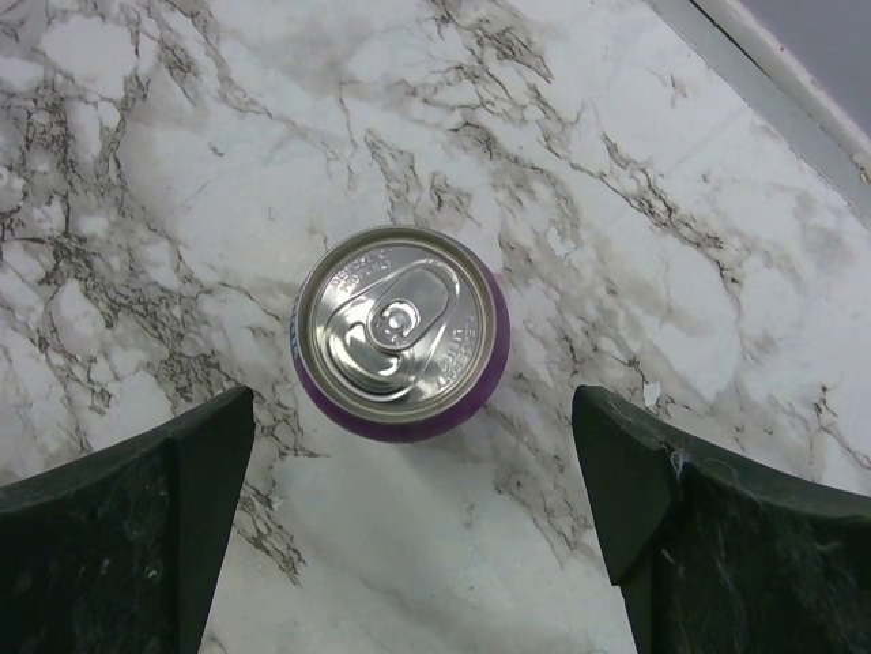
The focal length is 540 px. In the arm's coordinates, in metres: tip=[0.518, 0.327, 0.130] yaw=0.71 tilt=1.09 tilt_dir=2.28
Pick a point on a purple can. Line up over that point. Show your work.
Purple can: pixel (400, 330)
Going straight down, the gripper lands at: (413, 395)
Gap right in the picture ≈ -0.003 m
Gap up in the picture ≈ 0.016 m
Picture right, in the arm's axes = (cos(yaw), sin(yaw)) = (cos(0.71), sin(0.71)) = (0.758, 0.652)
Picture up, in the arm's axes = (-sin(yaw), cos(yaw)) = (-0.652, 0.758)
Move = gap right * picture right + gap up * picture up = -0.003 * (0.758, 0.652) + 0.016 * (-0.652, 0.758) = (-0.013, 0.010) m
Goal = tip + move = (0.518, 0.327) + (-0.013, 0.010) = (0.505, 0.337) m
Distance to move = sqrt((-0.013)^2 + 0.010^2) = 0.016 m
Lined up before the move (within 0.02 m)? 0.016 < 0.02, so yes
